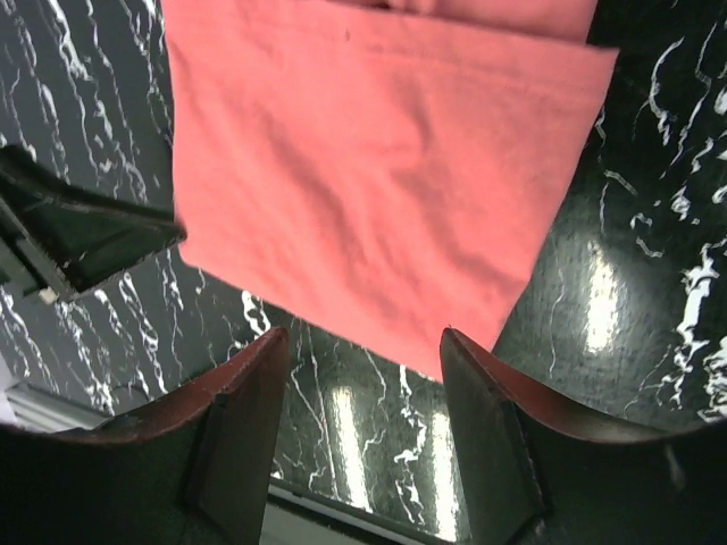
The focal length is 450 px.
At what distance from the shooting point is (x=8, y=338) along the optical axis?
62.5 cm

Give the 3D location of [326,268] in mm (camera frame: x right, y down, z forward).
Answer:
(-26, -6, 281)

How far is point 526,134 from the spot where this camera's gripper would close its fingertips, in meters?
0.12

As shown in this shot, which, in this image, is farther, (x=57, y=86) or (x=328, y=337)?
(x=57, y=86)

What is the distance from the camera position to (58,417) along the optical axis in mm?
646

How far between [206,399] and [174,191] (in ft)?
0.89

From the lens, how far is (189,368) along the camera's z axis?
0.43 metres

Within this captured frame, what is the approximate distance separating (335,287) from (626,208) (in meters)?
0.16

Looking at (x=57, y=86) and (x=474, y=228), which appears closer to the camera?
(x=474, y=228)

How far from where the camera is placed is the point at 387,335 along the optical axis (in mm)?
264

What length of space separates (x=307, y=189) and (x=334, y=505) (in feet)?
0.99

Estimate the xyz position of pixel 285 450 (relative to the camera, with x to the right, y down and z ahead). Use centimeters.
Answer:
(-7.6, 16.0, 41.1)

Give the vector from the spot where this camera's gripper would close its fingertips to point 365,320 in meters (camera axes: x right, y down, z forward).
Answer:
(0.000, 0.007, 0.122)

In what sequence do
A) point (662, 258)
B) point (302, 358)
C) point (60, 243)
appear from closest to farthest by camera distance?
point (662, 258) < point (60, 243) < point (302, 358)

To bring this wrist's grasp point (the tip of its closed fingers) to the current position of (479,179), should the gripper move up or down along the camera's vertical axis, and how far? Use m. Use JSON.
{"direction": "up", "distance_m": 0.068}

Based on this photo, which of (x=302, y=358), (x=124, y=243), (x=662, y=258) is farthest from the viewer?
(x=302, y=358)

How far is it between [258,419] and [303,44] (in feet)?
0.69

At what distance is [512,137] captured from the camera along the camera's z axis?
208mm

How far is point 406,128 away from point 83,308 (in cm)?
44.0

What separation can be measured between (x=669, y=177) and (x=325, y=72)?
17.8 cm

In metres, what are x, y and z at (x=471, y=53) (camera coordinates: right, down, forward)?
(0.048, -0.104, 0.204)

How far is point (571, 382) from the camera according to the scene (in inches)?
10.01

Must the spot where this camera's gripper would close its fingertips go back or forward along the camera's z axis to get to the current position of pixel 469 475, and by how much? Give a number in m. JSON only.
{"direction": "back", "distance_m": 0.039}

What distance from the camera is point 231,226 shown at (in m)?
0.31

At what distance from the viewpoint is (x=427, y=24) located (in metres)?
0.21

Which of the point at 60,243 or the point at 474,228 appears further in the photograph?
the point at 60,243

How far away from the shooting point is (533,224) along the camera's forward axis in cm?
20.9
